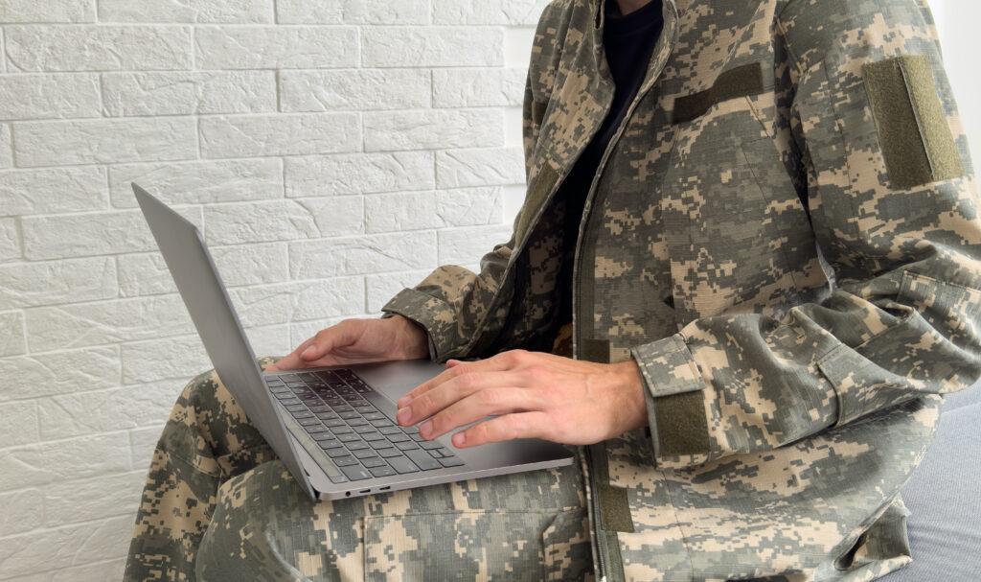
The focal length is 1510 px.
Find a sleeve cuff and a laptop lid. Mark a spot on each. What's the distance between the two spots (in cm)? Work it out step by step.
Sleeve cuff: pixel (674, 402), depth ≈ 90.1 cm
Laptop lid: pixel (217, 325), depth ≈ 91.0 cm
Difference in the image plane ≈ 27.8 cm
Depth difference = 91.0 − 90.1 = 0.9 cm
Total distance = √(difference in the image plane² + depth difference²) = √(27.8² + 0.9²) = 27.8 cm
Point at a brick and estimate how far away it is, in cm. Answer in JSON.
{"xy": [98, 47], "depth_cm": 136.7}
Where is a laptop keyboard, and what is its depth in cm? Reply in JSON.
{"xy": [356, 426], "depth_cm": 98.2}
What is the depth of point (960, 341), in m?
0.91
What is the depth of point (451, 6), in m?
1.52
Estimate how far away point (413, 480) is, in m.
0.89
